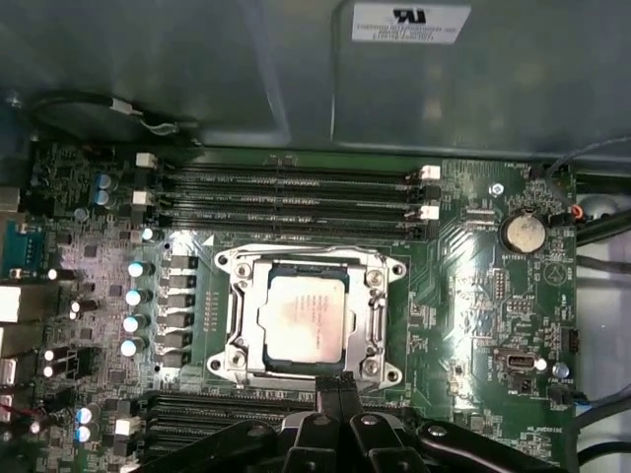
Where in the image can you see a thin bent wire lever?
(295, 249)

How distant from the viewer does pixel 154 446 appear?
0.657 feet

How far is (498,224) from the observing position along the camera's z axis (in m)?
0.21

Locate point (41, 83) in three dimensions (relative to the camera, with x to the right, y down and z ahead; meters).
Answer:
(-0.110, -0.064, 0.157)

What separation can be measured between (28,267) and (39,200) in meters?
0.04

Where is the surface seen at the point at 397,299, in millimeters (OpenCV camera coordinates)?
(45, 31, 209)

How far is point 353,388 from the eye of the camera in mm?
142

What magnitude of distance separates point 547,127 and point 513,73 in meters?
0.06

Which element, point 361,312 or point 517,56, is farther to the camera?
point 361,312

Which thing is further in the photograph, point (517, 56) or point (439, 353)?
point (439, 353)

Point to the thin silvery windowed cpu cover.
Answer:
(245,316)

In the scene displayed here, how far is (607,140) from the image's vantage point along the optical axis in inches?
6.93

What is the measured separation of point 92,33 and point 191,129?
0.269 ft

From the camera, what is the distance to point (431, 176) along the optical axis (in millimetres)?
195

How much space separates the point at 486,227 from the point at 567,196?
0.04 m

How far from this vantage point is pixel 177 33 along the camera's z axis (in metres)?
0.12

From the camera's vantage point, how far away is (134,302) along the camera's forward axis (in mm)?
204

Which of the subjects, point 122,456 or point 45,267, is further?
point 45,267

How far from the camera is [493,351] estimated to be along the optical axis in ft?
0.67

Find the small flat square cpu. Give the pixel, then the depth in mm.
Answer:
[307,315], 201 mm
